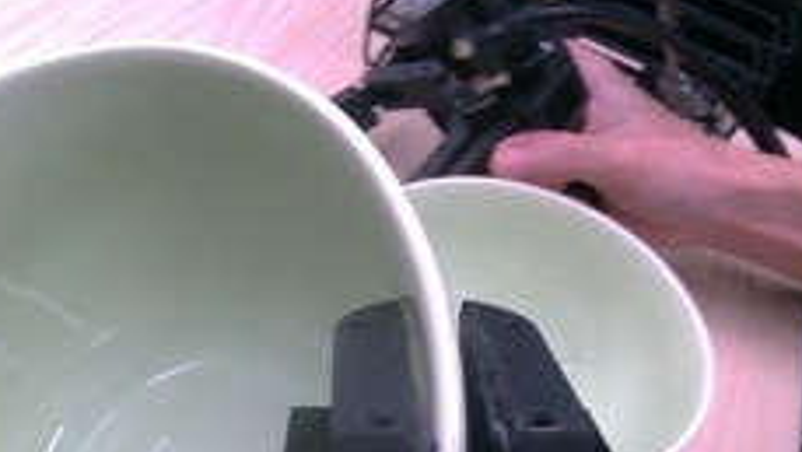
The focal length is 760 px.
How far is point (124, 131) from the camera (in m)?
0.147
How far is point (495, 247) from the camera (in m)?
0.283
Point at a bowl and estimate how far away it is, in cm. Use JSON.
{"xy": [541, 257], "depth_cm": 28.2}
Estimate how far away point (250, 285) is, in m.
0.168
